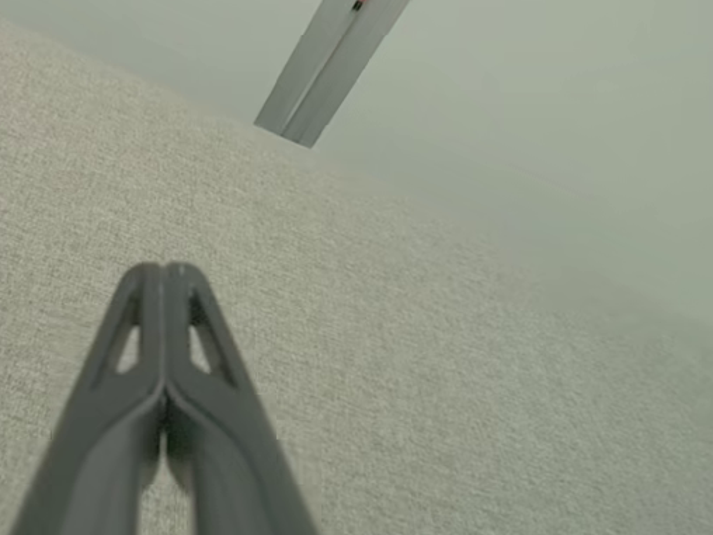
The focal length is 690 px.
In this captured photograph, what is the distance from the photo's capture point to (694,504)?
36.8 centimetres

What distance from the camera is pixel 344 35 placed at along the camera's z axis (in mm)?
739

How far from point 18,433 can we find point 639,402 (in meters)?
0.335

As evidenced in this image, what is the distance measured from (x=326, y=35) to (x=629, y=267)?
0.503 metres

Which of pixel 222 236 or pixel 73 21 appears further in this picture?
pixel 73 21

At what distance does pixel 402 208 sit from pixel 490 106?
395 mm

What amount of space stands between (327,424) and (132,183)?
5.49 inches

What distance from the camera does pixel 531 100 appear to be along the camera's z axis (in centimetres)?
82.1

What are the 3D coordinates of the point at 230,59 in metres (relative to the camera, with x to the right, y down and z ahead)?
(-0.129, -0.224, 0.728)

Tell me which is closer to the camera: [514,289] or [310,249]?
[310,249]

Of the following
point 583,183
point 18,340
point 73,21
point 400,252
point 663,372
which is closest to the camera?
point 18,340

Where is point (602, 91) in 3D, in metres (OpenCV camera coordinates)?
(0.253, -0.189, 0.829)

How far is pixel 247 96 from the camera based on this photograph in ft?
2.485

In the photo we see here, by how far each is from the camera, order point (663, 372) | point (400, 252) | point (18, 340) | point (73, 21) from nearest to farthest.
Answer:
point (18, 340) < point (400, 252) < point (663, 372) < point (73, 21)

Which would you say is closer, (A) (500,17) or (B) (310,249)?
(B) (310,249)

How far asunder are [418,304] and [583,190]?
594mm

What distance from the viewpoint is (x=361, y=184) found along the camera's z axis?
46.8cm

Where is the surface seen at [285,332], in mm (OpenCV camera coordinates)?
(-28, 26, 286)

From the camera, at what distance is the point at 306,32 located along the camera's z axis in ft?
2.390

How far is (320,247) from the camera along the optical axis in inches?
13.97

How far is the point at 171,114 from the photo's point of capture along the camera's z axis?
0.392m

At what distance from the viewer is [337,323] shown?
0.311 metres

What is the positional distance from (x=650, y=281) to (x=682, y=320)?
1.441 feet
